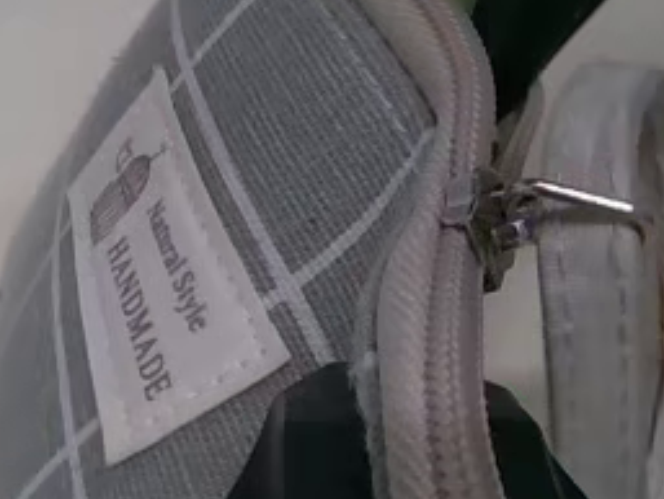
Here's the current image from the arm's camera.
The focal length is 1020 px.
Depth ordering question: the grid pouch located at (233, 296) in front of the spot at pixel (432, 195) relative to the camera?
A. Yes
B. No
B

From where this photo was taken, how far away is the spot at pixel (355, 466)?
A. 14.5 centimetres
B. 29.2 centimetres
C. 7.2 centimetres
C

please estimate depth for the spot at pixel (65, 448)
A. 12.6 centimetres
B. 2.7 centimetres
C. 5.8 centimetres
A

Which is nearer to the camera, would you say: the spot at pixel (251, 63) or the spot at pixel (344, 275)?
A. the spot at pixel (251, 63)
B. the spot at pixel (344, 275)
B

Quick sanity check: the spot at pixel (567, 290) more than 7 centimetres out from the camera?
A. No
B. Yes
B

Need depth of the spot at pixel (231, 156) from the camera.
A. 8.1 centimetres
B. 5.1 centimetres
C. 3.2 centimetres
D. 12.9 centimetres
D

